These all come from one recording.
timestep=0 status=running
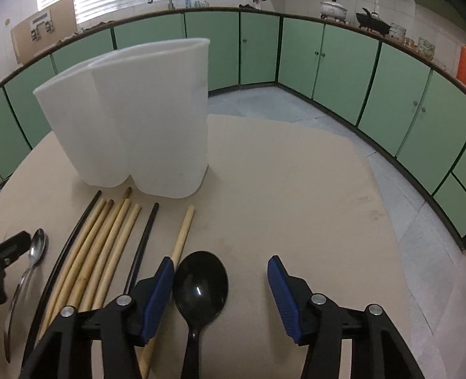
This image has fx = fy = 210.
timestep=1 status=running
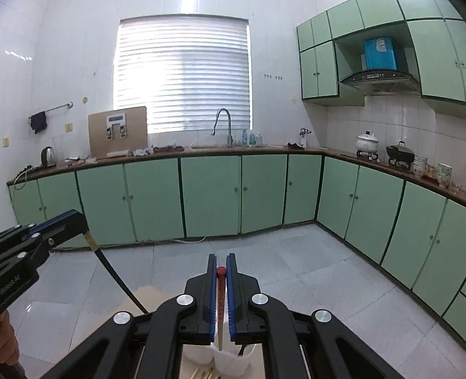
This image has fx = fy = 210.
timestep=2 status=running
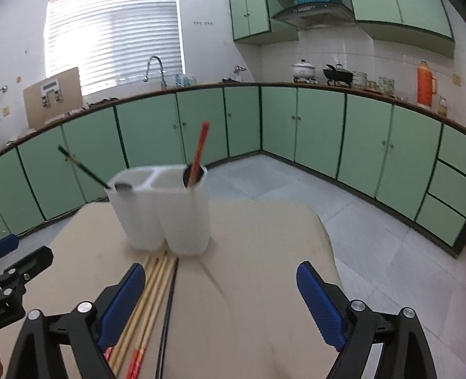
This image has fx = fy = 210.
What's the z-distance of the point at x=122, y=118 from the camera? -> 128.0 centimetres.
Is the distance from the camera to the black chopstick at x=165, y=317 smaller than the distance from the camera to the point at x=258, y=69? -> Yep.
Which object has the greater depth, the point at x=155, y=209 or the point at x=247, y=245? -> The point at x=247, y=245.
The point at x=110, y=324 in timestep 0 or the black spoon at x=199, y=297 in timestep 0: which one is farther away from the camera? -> The black spoon at x=199, y=297 in timestep 0.
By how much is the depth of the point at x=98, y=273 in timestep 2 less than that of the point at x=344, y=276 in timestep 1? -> 97.2 centimetres.
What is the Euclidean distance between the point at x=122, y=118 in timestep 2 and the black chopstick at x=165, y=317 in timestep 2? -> 147.2 centimetres.
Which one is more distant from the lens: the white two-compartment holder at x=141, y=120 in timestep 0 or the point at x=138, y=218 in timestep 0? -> The point at x=138, y=218 in timestep 0.
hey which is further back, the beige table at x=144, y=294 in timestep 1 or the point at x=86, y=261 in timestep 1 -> The point at x=86, y=261 in timestep 1.
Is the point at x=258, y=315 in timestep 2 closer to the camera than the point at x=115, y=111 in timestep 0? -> Nope.
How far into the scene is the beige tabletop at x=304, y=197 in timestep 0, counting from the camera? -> 17.6 centimetres.
